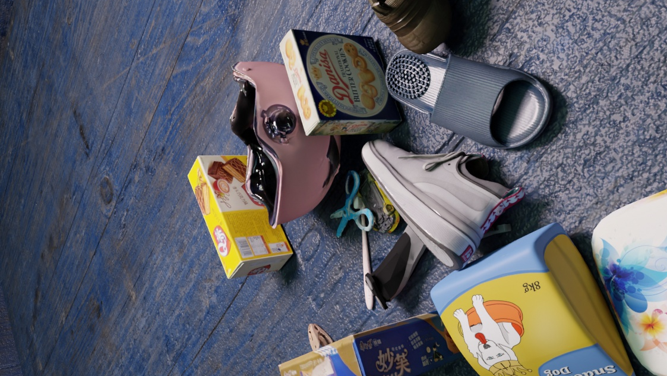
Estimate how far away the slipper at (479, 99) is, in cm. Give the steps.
Edge pixels: (385, 81), (549, 118)
Actual size across the line of sight: about 21.3 cm
Apparent size = sqrt((549 - 385)^2 + (118 - 81)^2) = 168 px
Focal length: about 550 px
Depth = focal length * actual size / apparent size = 550 * 21.3 / 168 = 69.7 cm
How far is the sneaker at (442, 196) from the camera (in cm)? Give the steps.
Edge pixels: (366, 142), (480, 241)
Actual size across the line of sight: about 19.8 cm
Apparent size = sqrt((480 - 366)^2 + (241 - 142)^2) = 151 px
Depth = focal length * actual size / apparent size = 550 * 19.8 / 151 = 72.1 cm
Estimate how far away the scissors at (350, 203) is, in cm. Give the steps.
Edge pixels: (349, 170), (368, 231)
Actual size across the line of sight: about 9.9 cm
Apparent size = sqrt((368 - 349)^2 + (231 - 170)^2) = 64 px
Depth = focal length * actual size / apparent size = 550 * 9.9 / 64 = 85.1 cm
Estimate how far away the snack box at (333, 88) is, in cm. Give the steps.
Edge pixels: (286, 34), (400, 122)
Actual size across the line of sight: about 20.5 cm
Apparent size = sqrt((400 - 286)^2 + (122 - 34)^2) = 144 px
Depth = focal length * actual size / apparent size = 550 * 20.5 / 144 = 78.3 cm
